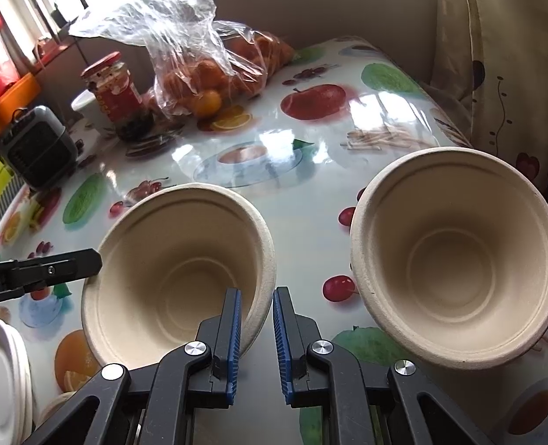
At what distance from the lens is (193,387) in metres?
0.065

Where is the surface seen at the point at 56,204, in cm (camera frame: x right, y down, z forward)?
(-33.2, -3.0, 31.5)

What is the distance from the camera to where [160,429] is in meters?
0.044

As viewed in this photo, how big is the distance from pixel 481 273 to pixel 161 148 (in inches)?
14.04

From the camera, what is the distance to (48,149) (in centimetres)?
31.4

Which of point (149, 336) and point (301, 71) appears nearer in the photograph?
point (149, 336)

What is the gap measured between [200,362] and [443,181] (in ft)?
0.549

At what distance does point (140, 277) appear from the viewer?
173 mm

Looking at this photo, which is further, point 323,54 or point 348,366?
point 323,54

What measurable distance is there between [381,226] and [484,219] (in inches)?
3.11

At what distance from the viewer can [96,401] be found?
1.96 inches

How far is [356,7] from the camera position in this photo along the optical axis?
39.0cm

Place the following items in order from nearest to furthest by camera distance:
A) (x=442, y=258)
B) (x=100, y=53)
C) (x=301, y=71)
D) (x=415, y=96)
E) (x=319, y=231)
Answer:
(x=442, y=258) → (x=319, y=231) → (x=415, y=96) → (x=301, y=71) → (x=100, y=53)

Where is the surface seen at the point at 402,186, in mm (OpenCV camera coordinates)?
(79, -22, 152)

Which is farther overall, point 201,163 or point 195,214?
point 201,163

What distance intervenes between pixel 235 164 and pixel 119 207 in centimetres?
13.9

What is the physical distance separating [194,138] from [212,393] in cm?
30.3

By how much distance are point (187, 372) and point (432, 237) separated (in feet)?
0.544

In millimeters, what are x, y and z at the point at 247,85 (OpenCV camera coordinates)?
(-33, -179, 319)

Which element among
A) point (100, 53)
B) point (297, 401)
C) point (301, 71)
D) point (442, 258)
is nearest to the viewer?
point (297, 401)

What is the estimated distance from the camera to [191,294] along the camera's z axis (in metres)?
0.179

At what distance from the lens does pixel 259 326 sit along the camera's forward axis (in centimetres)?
11.8

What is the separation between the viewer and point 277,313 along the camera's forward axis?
0.101 meters
